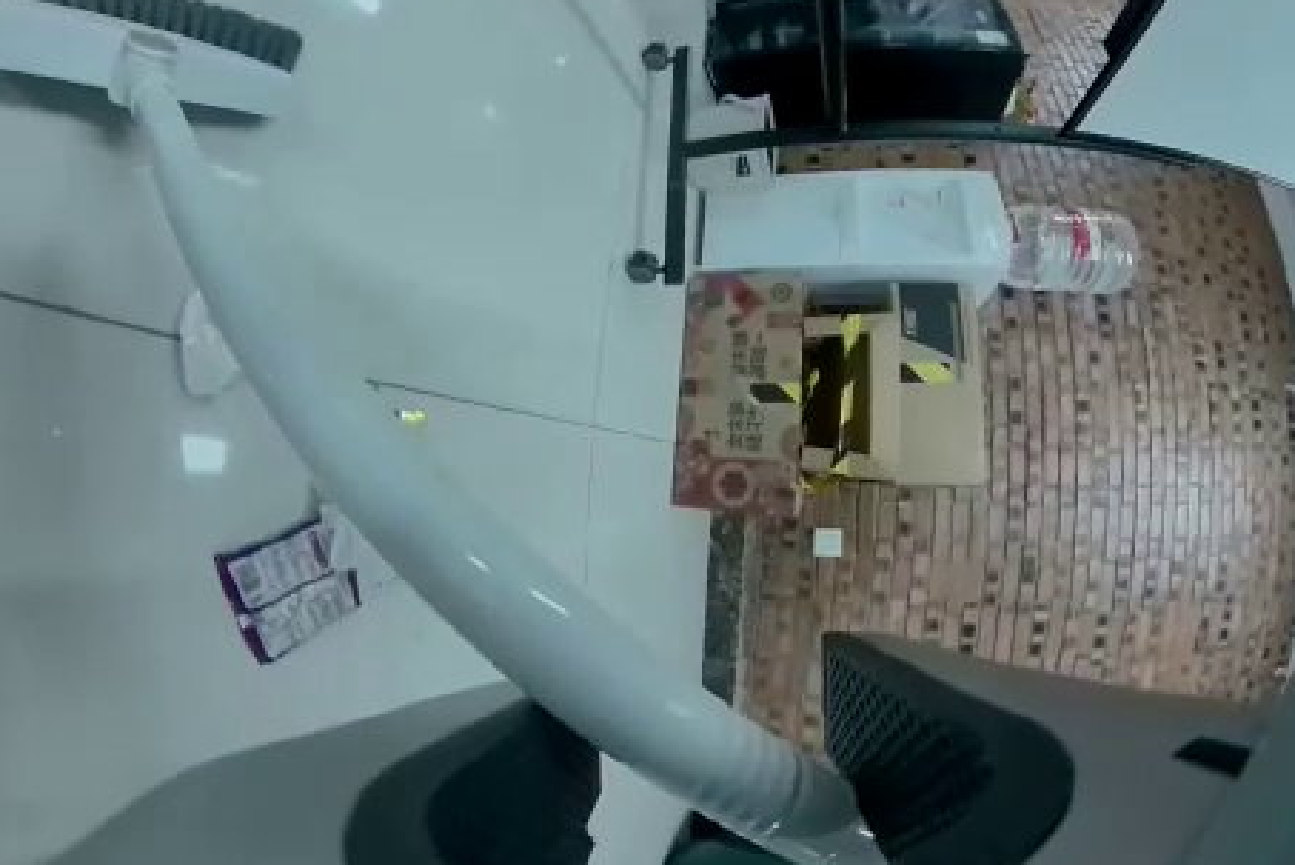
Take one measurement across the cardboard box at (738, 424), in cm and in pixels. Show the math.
True size: about 58.9 cm
Edges: (734, 513), (746, 276)
Size in the image = sqrt((746 - 734)^2 + (513 - 276)^2) = 237 px
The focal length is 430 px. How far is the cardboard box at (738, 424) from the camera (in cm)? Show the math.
Depth = focal length * true size / size in the image = 430 * 58.9 / 237 = 106.9 cm
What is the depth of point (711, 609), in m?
1.388
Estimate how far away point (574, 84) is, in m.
0.557
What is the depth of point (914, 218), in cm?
100.5
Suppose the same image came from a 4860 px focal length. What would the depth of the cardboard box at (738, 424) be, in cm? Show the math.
Depth = focal length * true size / size in the image = 4860 * 58.9 / 237 = 1207.8 cm
